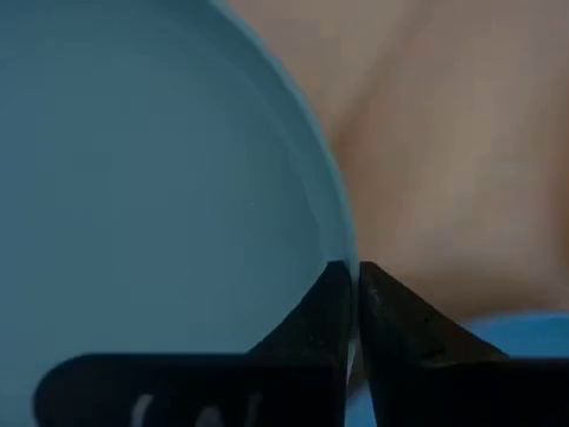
[request] Please verify whether the lens is less than 10 cm from point <507, 42>. Write 1 for yes and 0 for no.
[reply] 0
[request] Measure the straight-line distance from point <209, 311> to point <274, 242>. In centimeters, please.
[reply] 3.4 cm
[request] What's the z-distance of point <20, 267> from the camera? In centimeters, please.
[reply] 13.8 cm
[request] If I'm looking through this camera, how far away is point <274, 242>? In centimeters, please.
[reply] 13.1 cm
[request] Determine the distance from point <20, 267> to point <280, 141>. In centimeters, please.
[reply] 9.8 cm
[request] Tell me the distance from the viewpoint to point <209, 311>. In centimeters, please.
[reply] 13.7 cm
[request] Roughly how far is point <34, 114> from point <516, 87> in the actual scene? In centimeters, please.
[reply] 17.2 cm
[request] What depth would a depth sensor at the camera report for point <34, 114>? In centimeters, please.
[reply] 12.8 cm
